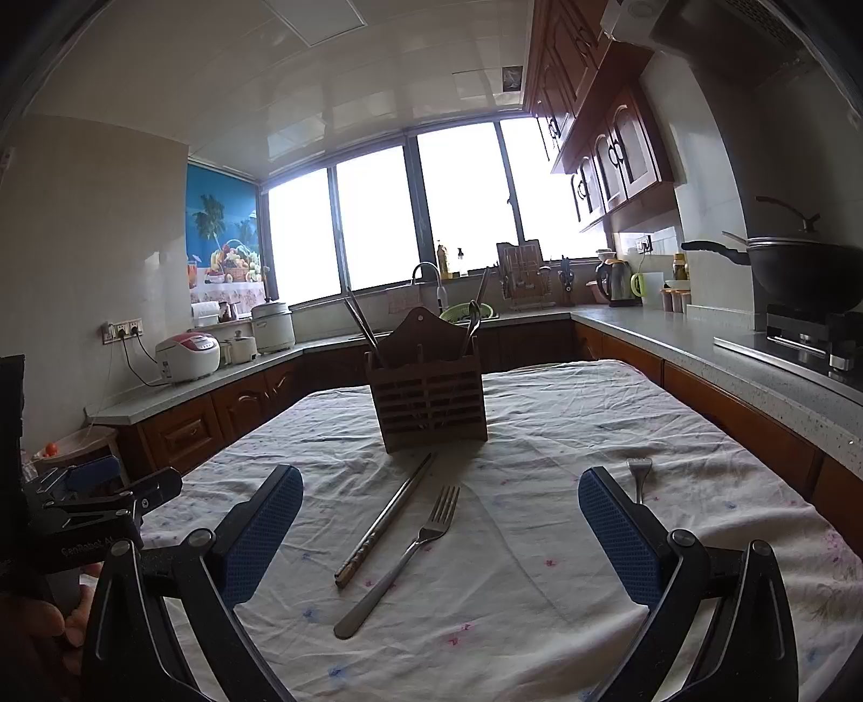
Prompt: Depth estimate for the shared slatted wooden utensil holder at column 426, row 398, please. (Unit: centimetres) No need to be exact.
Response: 43 centimetres

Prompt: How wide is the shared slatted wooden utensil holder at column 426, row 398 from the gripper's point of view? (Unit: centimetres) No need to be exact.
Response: 14 centimetres

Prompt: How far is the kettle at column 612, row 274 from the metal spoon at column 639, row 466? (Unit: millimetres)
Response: 1456 millimetres

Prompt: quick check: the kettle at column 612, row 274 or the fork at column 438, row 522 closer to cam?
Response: the fork

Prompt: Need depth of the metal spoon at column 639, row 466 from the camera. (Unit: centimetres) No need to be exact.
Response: 27 centimetres

